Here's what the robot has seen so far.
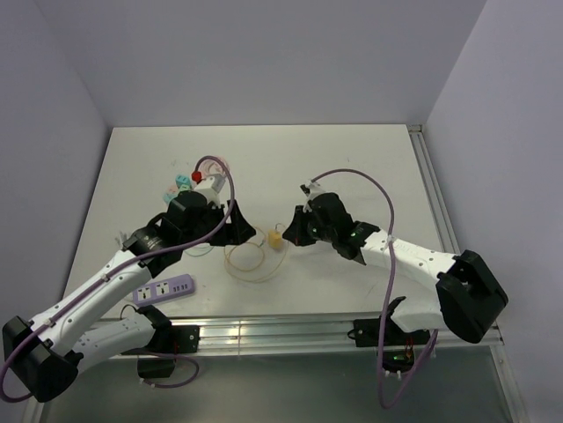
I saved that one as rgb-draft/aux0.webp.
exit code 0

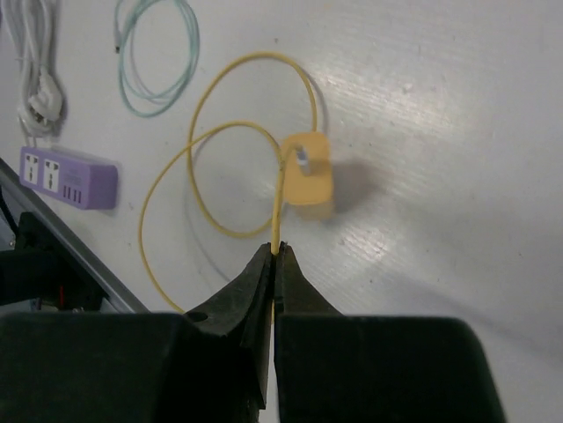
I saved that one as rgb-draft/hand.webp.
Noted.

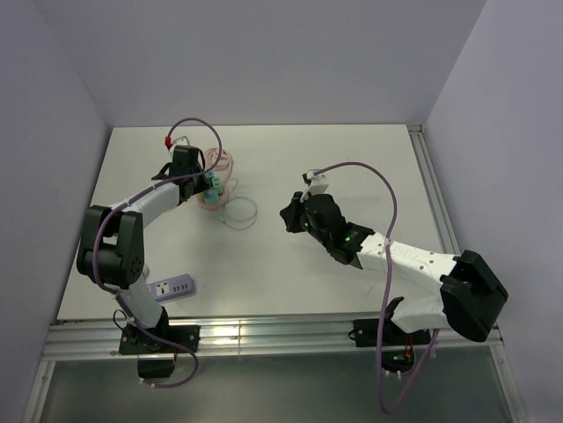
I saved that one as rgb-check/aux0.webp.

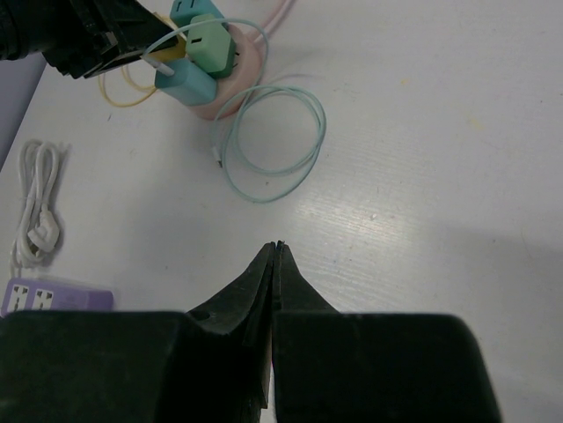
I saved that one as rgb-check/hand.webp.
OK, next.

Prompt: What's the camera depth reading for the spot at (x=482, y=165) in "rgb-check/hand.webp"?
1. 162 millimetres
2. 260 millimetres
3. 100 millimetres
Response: 2

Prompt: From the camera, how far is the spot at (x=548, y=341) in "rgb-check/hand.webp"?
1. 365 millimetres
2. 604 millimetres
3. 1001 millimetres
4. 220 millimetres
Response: 4

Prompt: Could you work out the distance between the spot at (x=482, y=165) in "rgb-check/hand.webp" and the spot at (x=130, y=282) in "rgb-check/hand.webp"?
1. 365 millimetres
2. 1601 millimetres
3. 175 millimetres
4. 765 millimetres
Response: 1

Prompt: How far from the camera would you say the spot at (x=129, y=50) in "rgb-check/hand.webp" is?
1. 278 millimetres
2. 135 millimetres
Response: 1

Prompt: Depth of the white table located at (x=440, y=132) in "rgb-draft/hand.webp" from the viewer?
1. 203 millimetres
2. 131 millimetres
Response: 1

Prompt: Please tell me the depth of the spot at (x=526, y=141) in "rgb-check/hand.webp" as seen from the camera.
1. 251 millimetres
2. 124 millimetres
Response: 1

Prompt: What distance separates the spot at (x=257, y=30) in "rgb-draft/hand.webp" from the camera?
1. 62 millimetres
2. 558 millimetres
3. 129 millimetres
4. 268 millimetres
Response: 4

